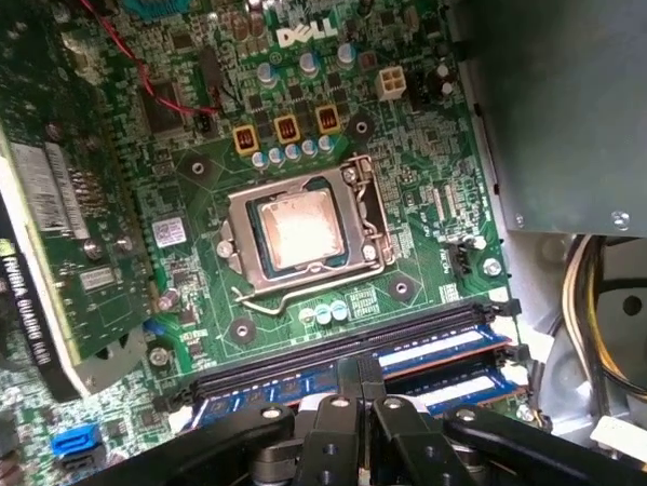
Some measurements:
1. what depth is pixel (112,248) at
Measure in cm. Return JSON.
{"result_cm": 15.5}
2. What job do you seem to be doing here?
I seem to be working inside an open desktop computer, perhaps to fit or remove a part on its motherboard.
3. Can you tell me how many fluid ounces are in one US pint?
There are 16 US fluid ounces in one US pint.
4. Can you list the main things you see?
A motherboard, a processor in its socket, memory modules, a graphics card, cables, a metal panel and black gripper fingers.
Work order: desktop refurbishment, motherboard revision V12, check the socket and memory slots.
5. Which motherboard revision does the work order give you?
Revision V12.
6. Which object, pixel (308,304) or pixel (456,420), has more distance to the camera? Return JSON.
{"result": "pixel (308,304)"}
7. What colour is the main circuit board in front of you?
The main circuit board is green.
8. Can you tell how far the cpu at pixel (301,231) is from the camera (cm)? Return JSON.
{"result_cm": 18.7}
